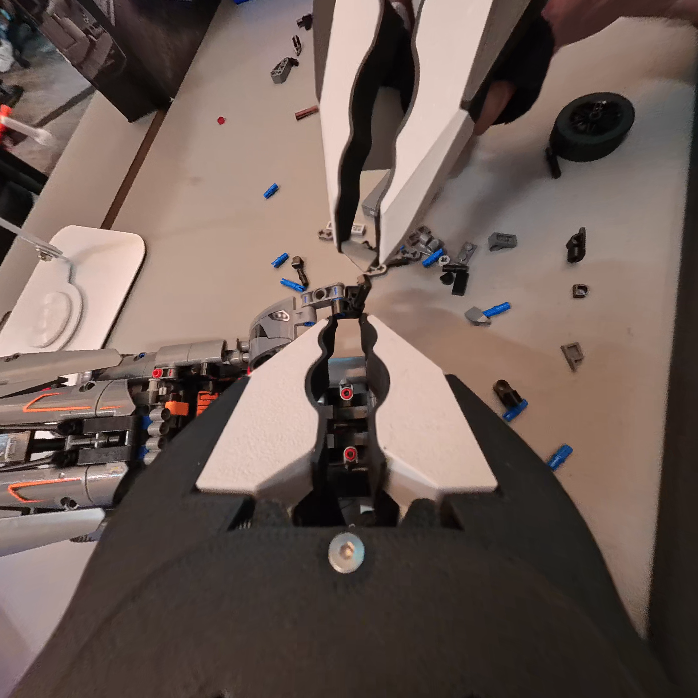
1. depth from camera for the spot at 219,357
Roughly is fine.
19 cm.
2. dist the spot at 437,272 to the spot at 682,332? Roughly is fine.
13 cm.
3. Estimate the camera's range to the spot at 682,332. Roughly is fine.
16 cm.
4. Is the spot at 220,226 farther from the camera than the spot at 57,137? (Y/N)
N.
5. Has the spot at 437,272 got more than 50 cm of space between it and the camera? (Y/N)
N.
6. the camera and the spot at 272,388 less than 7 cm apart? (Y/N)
N.
